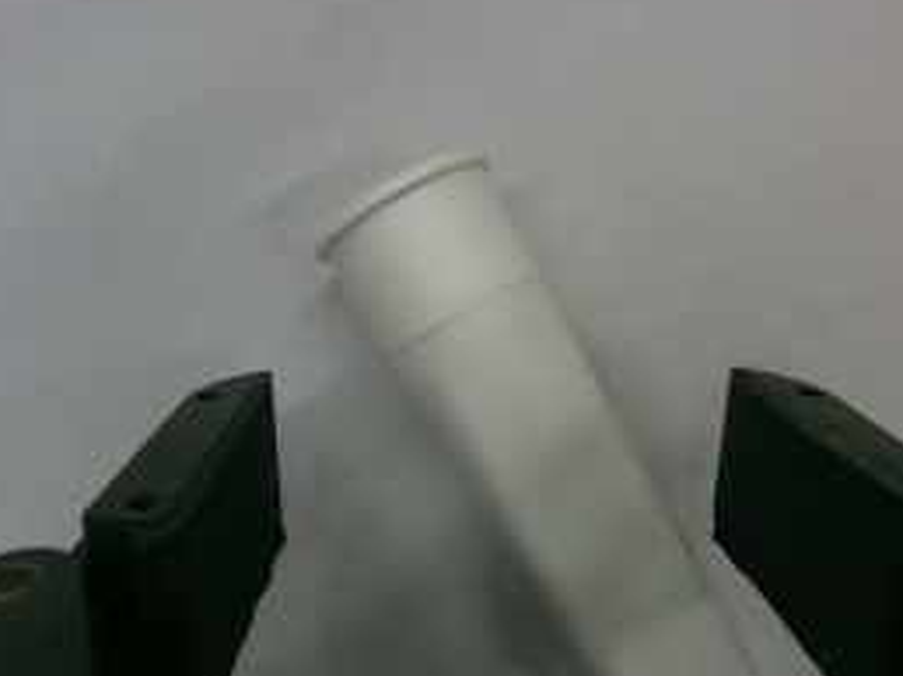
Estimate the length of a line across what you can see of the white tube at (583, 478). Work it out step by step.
True span ~ 2.0 cm
Edges: (497, 523), (634, 453)
Span in the image = sqrt((634 - 497)**2 + (523 - 453)**2) = 154 px
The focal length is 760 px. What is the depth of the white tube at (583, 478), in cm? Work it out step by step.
Distance = focal length * true span / span in the image = 760 * 2.0 / 154 = 9.9 cm
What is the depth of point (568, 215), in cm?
12.2
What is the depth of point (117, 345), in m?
0.118
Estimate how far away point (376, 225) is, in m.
0.100
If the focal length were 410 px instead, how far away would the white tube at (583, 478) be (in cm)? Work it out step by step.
Distance = focal length * true span / span in the image = 410 * 2.0 / 154 = 5.3 cm
